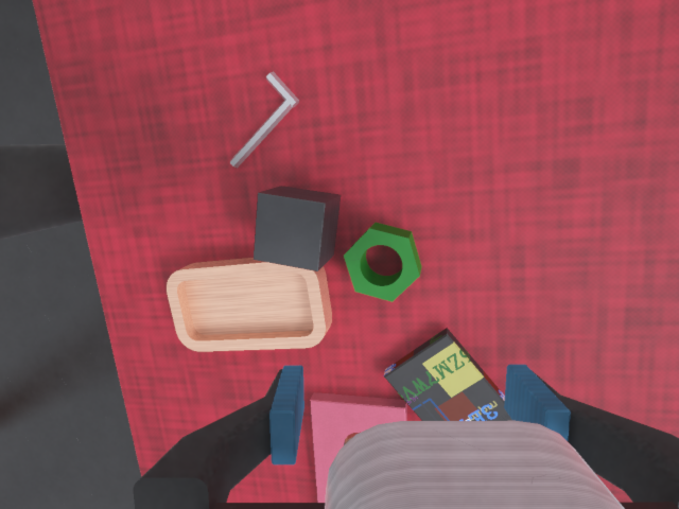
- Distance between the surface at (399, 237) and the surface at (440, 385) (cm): 8
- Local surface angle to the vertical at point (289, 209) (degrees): 90
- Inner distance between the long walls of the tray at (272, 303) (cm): 3
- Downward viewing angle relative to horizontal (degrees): 71
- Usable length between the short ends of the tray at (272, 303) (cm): 7
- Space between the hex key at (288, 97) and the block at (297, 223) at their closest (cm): 2
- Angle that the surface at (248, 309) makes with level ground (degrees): 0
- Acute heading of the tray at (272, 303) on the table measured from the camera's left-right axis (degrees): 8
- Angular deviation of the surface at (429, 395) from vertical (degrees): 90
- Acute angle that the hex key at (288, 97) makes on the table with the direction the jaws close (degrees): 43
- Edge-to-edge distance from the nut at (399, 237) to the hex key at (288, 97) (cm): 7
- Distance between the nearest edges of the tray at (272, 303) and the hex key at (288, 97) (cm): 5
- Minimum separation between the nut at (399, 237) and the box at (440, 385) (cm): 3
